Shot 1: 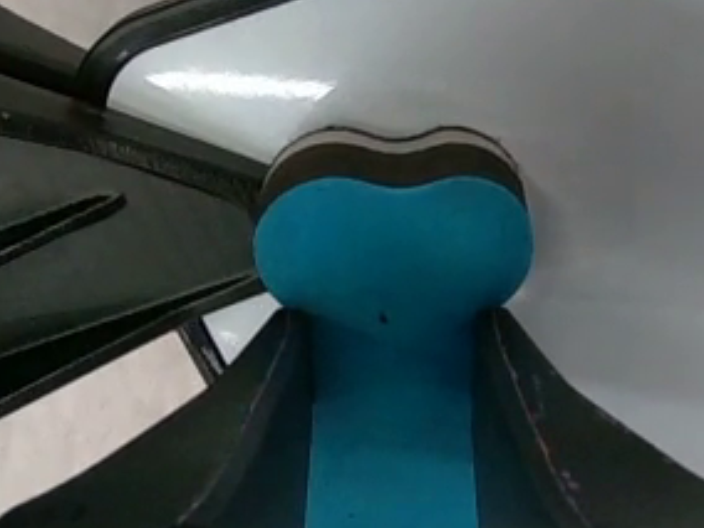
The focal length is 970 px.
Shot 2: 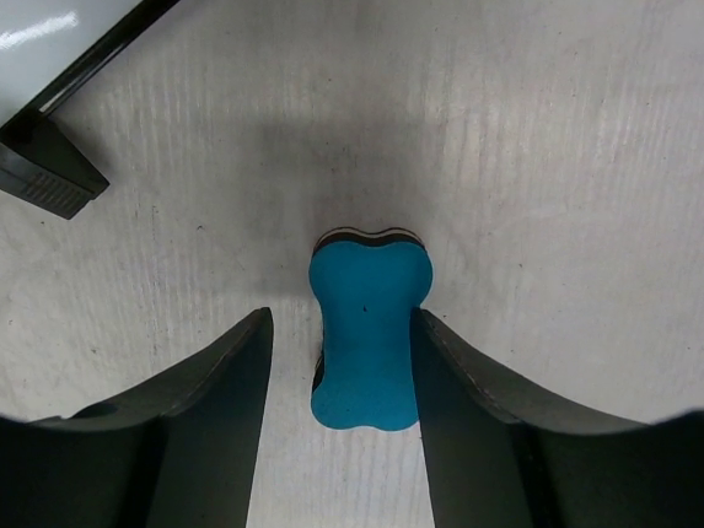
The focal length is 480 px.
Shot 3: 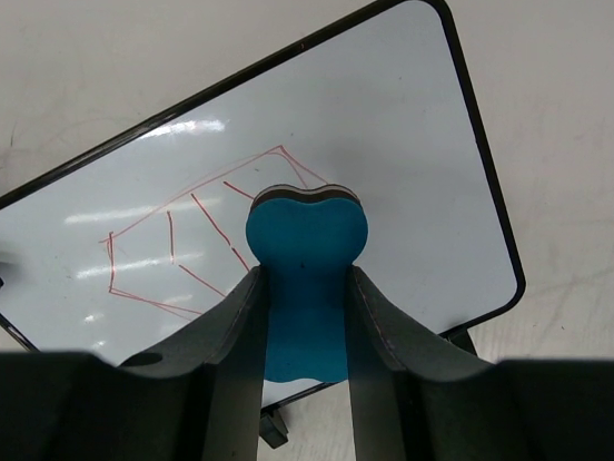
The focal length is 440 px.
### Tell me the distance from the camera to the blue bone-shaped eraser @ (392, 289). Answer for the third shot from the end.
About 142 millimeters.

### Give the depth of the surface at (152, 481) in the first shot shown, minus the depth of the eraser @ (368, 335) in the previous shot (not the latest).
-76 millimeters.

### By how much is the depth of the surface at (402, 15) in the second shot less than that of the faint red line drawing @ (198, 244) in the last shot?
104 millimeters.

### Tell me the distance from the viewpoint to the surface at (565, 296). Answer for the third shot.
About 314 millimeters.

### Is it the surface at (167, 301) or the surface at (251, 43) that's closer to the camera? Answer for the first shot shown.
The surface at (251, 43).

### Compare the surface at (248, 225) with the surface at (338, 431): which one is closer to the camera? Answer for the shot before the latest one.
The surface at (248, 225).

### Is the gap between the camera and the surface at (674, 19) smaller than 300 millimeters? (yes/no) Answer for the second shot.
Yes.

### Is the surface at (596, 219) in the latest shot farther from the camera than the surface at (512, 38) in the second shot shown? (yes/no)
Yes.

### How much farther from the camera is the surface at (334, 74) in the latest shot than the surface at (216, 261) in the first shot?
57 millimeters.

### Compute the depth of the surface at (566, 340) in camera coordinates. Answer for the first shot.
About 159 millimeters.

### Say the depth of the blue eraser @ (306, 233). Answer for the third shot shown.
About 141 millimeters.

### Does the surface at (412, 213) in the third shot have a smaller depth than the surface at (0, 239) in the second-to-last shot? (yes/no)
No.

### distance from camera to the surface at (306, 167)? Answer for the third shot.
About 239 millimeters.

